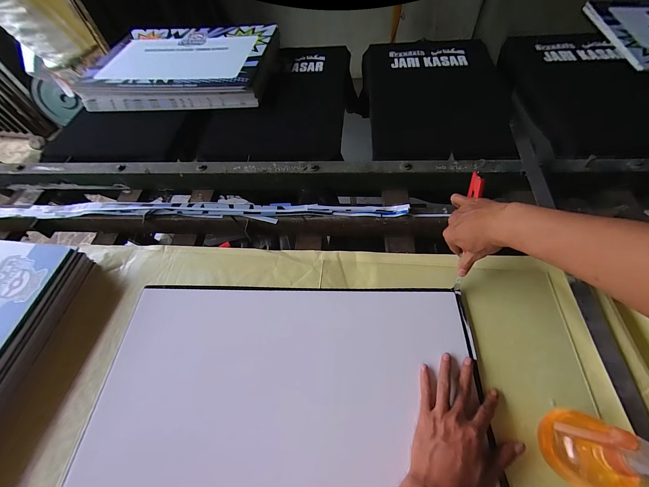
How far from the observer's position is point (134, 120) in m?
0.915

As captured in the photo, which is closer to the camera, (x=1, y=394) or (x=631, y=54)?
(x=1, y=394)

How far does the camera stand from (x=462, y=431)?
0.353 meters

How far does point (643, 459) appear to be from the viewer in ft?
0.897

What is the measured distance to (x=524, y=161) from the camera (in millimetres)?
575

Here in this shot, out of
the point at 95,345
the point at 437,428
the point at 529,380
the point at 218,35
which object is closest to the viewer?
the point at 437,428

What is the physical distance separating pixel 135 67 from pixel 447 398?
1.229 meters

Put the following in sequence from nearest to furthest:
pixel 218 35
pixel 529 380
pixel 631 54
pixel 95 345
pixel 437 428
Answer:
pixel 437 428 → pixel 529 380 → pixel 95 345 → pixel 631 54 → pixel 218 35

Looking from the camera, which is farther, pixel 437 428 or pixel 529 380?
pixel 529 380

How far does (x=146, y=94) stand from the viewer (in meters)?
0.877

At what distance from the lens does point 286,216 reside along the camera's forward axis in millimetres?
575

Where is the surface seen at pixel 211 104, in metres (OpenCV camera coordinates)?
(-0.355, -0.436, 0.865)

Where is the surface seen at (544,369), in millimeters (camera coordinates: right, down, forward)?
(341, 196, 428)

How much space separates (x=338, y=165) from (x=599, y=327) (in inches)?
21.61

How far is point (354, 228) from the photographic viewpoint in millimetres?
572

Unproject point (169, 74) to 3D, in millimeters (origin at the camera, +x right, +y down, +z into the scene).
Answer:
(-483, -529, 863)

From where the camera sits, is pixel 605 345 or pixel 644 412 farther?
pixel 605 345

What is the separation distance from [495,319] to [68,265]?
0.777 m

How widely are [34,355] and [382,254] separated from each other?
0.633m

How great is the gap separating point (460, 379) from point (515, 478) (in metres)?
0.125

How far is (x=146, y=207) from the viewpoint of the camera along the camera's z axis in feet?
1.969

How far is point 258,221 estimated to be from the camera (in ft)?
1.886

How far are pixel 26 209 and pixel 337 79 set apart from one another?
975mm
